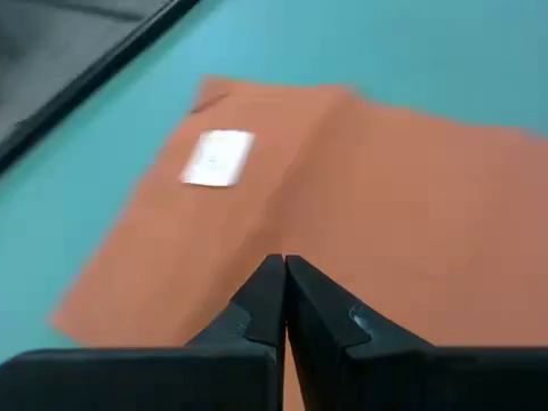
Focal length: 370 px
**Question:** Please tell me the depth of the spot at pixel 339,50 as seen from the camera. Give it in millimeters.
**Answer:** Roughly 322 mm.

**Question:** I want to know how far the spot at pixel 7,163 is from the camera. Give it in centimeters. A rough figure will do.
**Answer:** Looks like 34 cm.

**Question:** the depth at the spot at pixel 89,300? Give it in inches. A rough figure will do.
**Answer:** Approximately 9 in.

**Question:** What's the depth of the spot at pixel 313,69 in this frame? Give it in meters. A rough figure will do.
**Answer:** Maybe 0.32 m.

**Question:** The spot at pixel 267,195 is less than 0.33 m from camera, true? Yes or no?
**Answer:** Yes.

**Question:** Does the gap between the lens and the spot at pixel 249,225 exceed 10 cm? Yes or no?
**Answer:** Yes.

